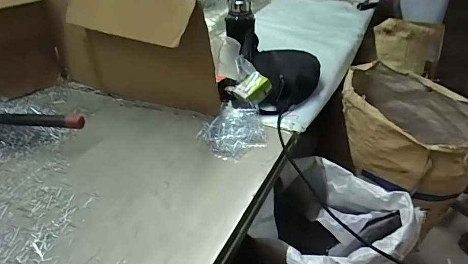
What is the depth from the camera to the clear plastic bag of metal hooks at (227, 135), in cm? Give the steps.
Edges: (212, 153), (257, 110)
True size across the view: about 12.4 cm
Size in the image = sqrt((257 - 212)^2 + (153 - 110)^2) = 62 px
Focal length: about 340 px
Depth = focal length * true size / size in the image = 340 * 12.4 / 62 = 68.0 cm
